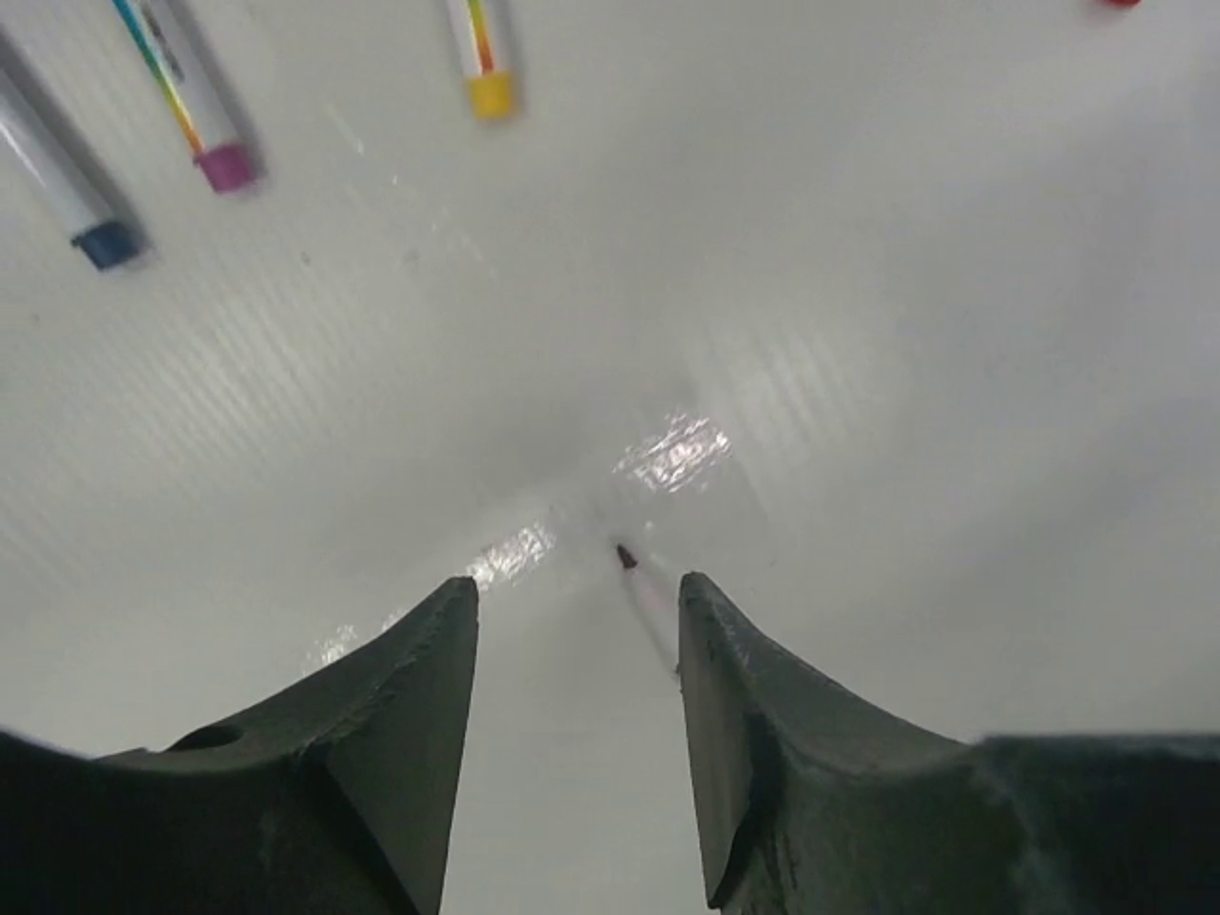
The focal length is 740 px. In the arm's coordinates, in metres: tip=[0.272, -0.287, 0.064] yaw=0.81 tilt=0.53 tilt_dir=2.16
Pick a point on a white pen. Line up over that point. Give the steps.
White pen: pixel (73, 201)
Spot straight below the gripper: (562, 499)
Error right in the picture ≈ -0.100 m
Error up in the picture ≈ 0.073 m
Picture right, in the arm's axes = (cos(yaw), sin(yaw)) = (cos(0.81), sin(0.81)) = (0.689, 0.724)
Picture up, in the arm's axes = (-sin(yaw), cos(yaw)) = (-0.724, 0.689)
Move = error right · picture right + error up · picture up = -0.100 · (0.689, 0.724) + 0.073 · (-0.724, 0.689) = (-0.122, -0.022) m
Target = tip + move = (0.272, -0.287) + (-0.122, -0.022) = (0.150, -0.309) m
Length of the move = √((-0.122)² + (-0.022)²) = 0.124 m
Lined up to begin with (within 0.02 m)? 0.124 ≥ 0.02, so no
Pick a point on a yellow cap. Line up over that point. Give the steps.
Yellow cap: pixel (492, 100)
Spot straight below the gripper: (562, 499)
Error right in the picture ≈ -0.014 m
Error up in the picture ≈ 0.094 m
Picture right, in the arm's axes = (cos(yaw), sin(yaw)) = (cos(0.81), sin(0.81)) = (0.689, 0.724)
Picture up, in the arm's axes = (-sin(yaw), cos(yaw)) = (-0.724, 0.689)
Move = error right · picture right + error up · picture up = -0.014 · (0.689, 0.724) + 0.094 · (-0.724, 0.689) = (-0.078, 0.055) m
Target = tip + move = (0.272, -0.287) + (-0.078, 0.055) = (0.194, -0.232) m
Length of the move = √((-0.078)² + 0.055²) = 0.095 m
Lined up to begin with (within 0.02 m)? 0.095 ≥ 0.02, so no
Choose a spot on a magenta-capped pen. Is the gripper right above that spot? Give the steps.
Magenta-capped pen: pixel (222, 157)
Spot straight below the gripper: (562, 499)
Error right in the picture ≈ -0.070 m
Error up in the picture ≈ 0.082 m
Picture right, in the arm's axes = (cos(yaw), sin(yaw)) = (cos(0.81), sin(0.81)) = (0.689, 0.724)
Picture up, in the arm's axes = (-sin(yaw), cos(yaw)) = (-0.724, 0.689)
Move = error right · picture right + error up · picture up = -0.070 · (0.689, 0.724) + 0.082 · (-0.724, 0.689) = (-0.108, 0.006) m
Target = tip + move = (0.272, -0.287) + (-0.108, 0.006) = (0.164, -0.281) m
Length of the move = √((-0.108)² + 0.006²) = 0.108 m
Lined up (within 0.02 m)? 0.108 ≥ 0.02, so no
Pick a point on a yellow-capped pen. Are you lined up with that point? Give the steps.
Yellow-capped pen: pixel (477, 48)
Spot straight below the gripper: (562, 499)
Error right in the picture ≈ -0.017 m
Error up in the picture ≈ 0.104 m
Picture right, in the arm's axes = (cos(yaw), sin(yaw)) = (cos(0.81), sin(0.81)) = (0.689, 0.724)
Picture up, in the arm's axes = (-sin(yaw), cos(yaw)) = (-0.724, 0.689)
Move = error right · picture right + error up · picture up = -0.017 · (0.689, 0.724) + 0.104 · (-0.724, 0.689) = (-0.087, 0.059) m
Target = tip + move = (0.272, -0.287) + (-0.087, 0.059) = (0.185, -0.228) m
Length of the move = √((-0.087)² + 0.059²) = 0.105 m
Lined up (within 0.02 m)? 0.105 ≥ 0.02, so no
